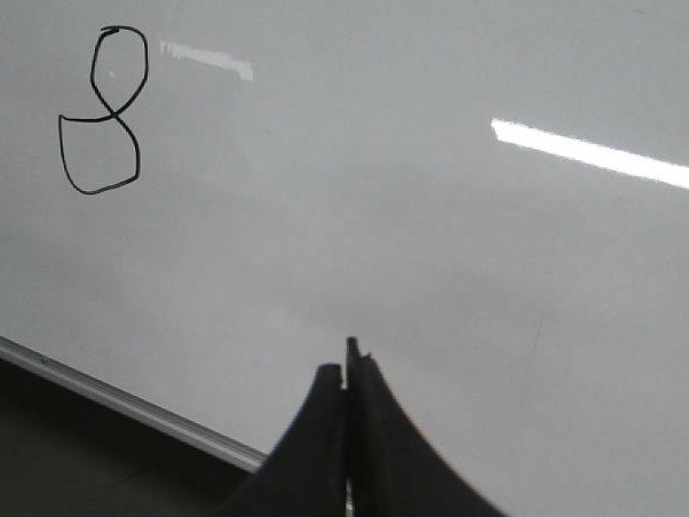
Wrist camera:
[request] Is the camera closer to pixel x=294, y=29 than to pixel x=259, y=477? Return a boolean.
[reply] False
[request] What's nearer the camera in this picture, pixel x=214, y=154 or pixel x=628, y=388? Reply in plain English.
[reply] Pixel x=628, y=388 is closest.
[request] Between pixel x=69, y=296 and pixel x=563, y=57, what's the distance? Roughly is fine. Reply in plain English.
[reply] roughly 399 mm
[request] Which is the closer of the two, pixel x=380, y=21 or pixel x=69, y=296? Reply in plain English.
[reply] Closer: pixel x=380, y=21
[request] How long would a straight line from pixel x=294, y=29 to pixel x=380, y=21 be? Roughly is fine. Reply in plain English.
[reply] Roughly 58 mm in a straight line.
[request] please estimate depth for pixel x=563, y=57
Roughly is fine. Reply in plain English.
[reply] Maybe 322 mm.
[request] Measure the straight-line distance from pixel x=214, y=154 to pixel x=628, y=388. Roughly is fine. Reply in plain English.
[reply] It's about 304 mm.
